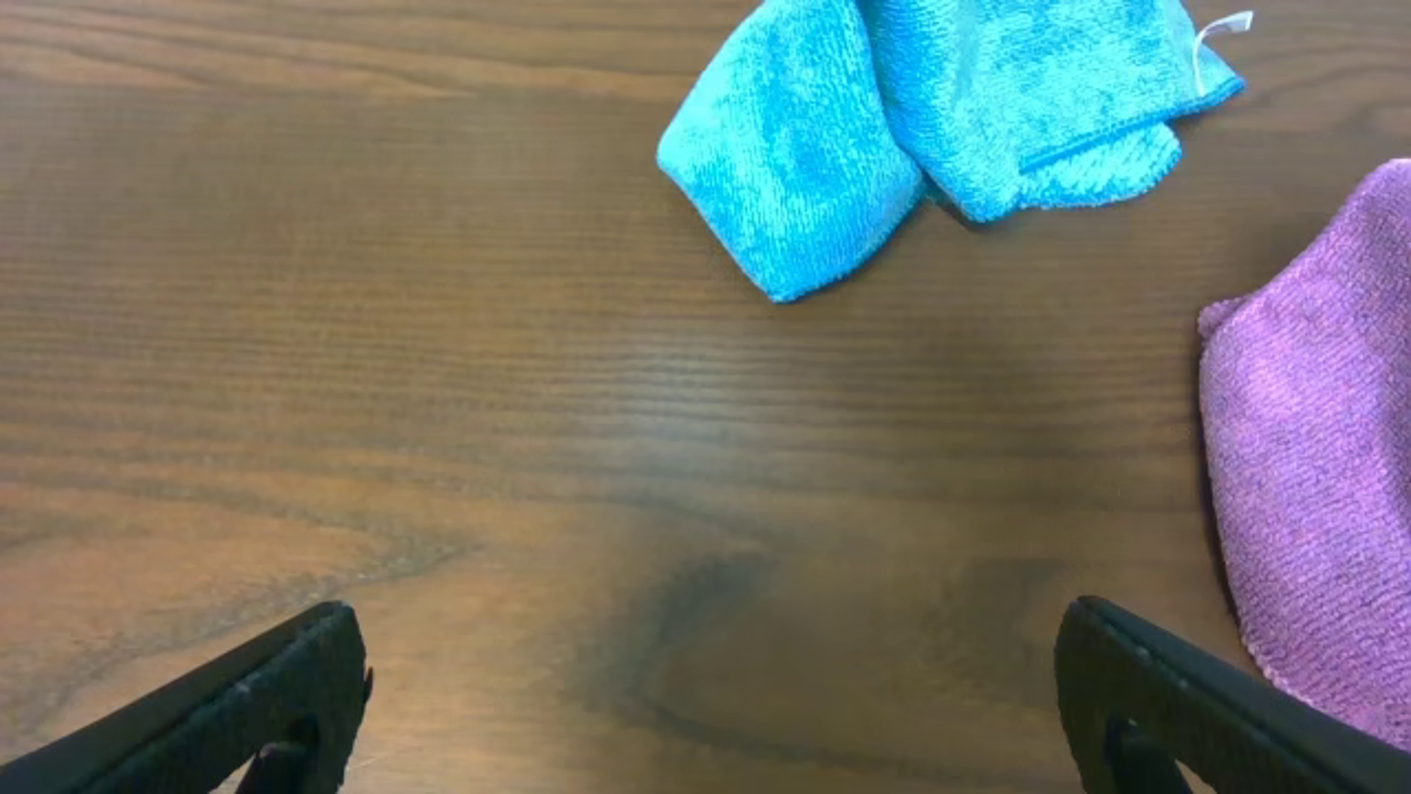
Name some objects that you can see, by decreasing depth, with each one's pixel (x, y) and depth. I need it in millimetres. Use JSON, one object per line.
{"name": "blue towel", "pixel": [816, 126], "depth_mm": 208}
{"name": "purple towel", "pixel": [1306, 378], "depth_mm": 191}

